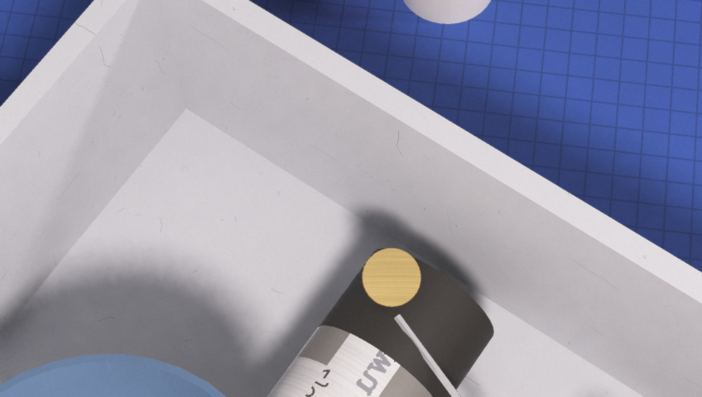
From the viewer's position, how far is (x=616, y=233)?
0.53 meters

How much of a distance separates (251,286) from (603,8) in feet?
0.71

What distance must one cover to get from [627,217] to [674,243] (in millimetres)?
23

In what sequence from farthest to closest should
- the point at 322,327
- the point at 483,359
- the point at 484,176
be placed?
the point at 483,359
the point at 322,327
the point at 484,176

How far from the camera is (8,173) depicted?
0.56 m

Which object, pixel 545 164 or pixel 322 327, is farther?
pixel 545 164

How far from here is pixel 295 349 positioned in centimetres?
63.1

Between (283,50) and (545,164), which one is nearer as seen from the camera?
(283,50)

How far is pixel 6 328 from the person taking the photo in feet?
2.09

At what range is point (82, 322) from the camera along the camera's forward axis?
2.091ft

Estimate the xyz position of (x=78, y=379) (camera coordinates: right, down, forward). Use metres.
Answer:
(-0.099, 0.066, 0.537)

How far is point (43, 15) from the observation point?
0.70 metres

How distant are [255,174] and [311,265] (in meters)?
0.05

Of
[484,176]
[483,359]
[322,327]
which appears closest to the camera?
[484,176]

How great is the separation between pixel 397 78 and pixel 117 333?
0.572ft

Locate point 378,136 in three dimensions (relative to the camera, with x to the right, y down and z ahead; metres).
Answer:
(0.011, -0.024, 0.569)

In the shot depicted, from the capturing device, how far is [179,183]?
66.3 centimetres

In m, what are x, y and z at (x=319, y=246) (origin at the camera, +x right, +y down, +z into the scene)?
(-0.014, 0.021, 0.650)

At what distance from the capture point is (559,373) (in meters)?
0.63

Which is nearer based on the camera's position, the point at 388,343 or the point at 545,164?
the point at 388,343

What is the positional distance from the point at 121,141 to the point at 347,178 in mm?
99

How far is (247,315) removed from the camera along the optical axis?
638mm

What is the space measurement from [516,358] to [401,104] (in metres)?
0.14
